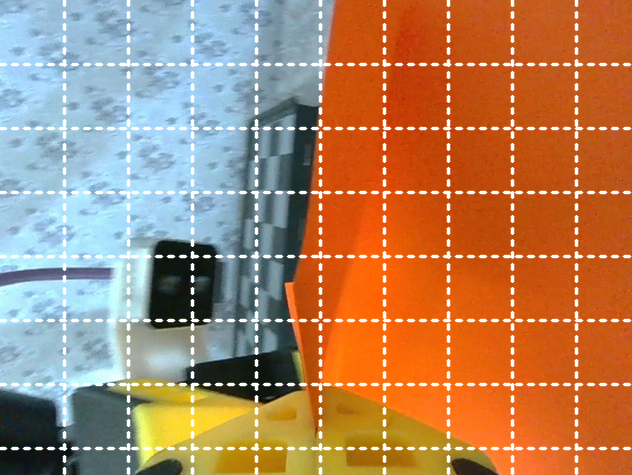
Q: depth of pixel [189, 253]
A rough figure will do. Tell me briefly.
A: Approximately 8in.
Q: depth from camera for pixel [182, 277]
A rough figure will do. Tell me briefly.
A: It's 8in away.
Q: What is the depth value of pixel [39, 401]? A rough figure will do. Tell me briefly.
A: It's about 9in away.
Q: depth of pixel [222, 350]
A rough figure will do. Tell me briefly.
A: Estimated at 28in.
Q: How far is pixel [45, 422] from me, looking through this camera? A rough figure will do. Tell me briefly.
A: The depth is 8in.
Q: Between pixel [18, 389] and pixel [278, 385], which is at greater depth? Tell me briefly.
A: Pixel [18, 389], I'd say.
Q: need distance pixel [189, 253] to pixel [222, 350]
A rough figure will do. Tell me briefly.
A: Looks like 21in.
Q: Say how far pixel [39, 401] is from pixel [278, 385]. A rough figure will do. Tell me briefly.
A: About 5in.
